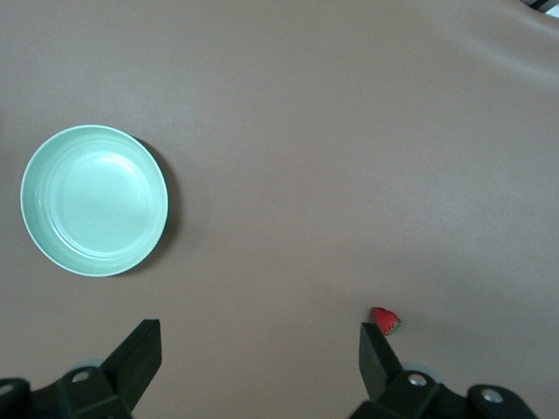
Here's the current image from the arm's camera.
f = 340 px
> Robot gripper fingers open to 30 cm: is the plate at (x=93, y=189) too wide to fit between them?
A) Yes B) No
B)
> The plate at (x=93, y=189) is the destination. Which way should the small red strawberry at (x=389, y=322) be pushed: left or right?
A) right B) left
B)
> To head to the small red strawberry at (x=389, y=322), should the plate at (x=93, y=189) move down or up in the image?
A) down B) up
A)
